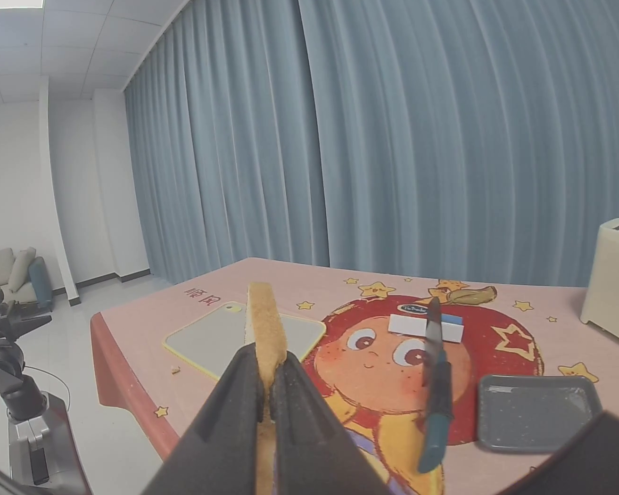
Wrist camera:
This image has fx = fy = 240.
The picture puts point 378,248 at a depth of one hundred sixteen centimetres.
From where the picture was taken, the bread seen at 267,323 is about ten centimetres away.
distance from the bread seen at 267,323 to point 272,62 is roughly one hundred fifty-two centimetres
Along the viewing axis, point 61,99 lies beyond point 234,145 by fifty-five centimetres.
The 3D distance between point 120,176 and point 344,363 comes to three hundred eighty centimetres.
